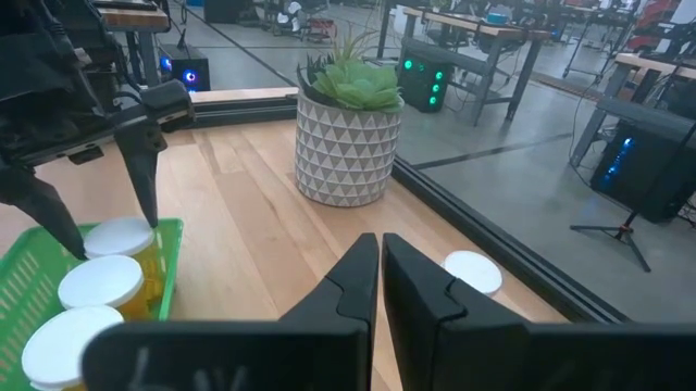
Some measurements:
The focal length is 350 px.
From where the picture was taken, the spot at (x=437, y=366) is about 2.4 inches away.
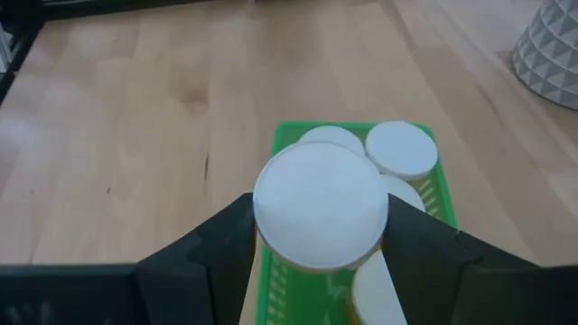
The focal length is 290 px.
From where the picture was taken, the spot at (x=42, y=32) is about 15.9 inches away.
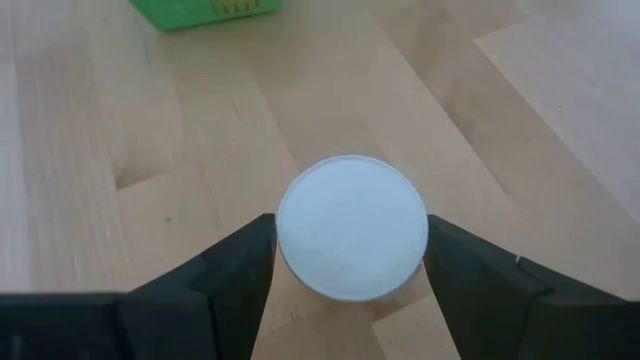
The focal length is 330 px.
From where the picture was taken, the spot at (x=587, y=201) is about 6.7 inches away.
